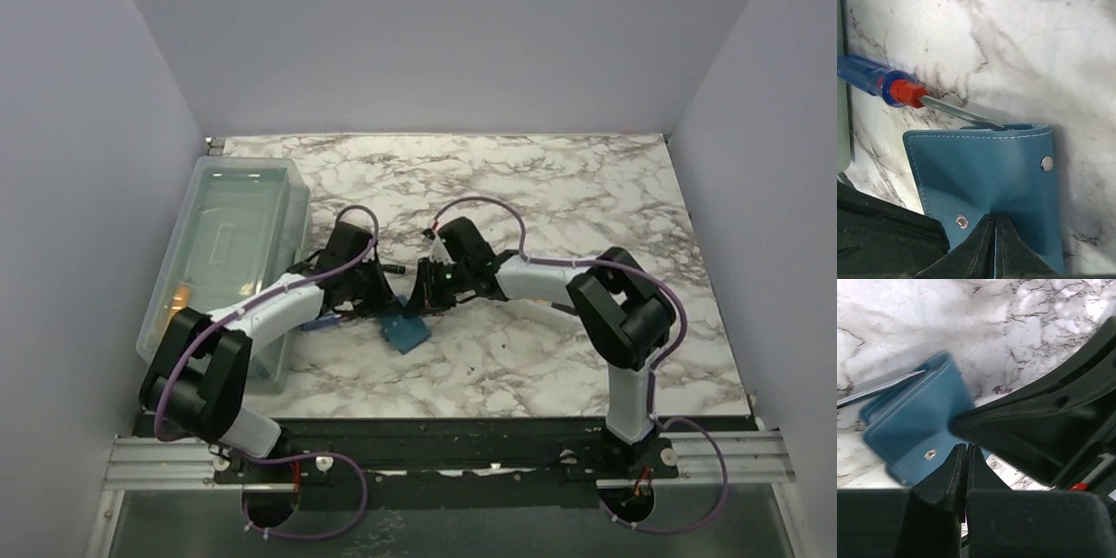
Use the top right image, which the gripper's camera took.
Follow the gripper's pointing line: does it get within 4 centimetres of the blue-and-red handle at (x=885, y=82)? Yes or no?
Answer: no
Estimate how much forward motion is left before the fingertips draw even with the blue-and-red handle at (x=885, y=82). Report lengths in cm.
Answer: 9.2 centimetres
